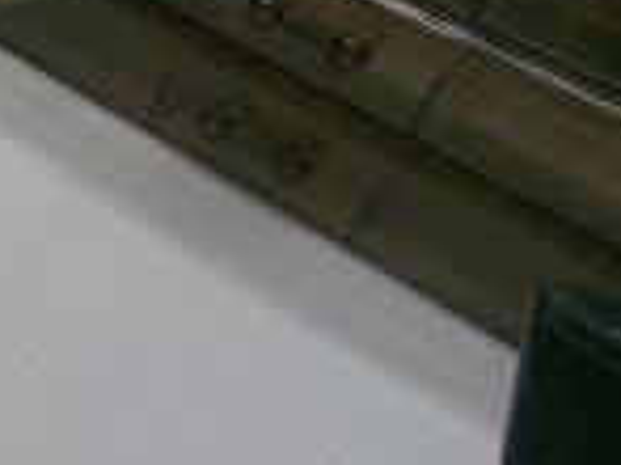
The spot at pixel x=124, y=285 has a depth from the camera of 22.2 centimetres.
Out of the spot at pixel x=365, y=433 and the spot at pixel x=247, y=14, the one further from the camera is the spot at pixel x=247, y=14.
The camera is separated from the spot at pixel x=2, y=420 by 17.1 centimetres.
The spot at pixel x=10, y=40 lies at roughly 29.5 centimetres from the camera.
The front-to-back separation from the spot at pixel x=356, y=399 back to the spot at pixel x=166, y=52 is 5.2 centimetres.
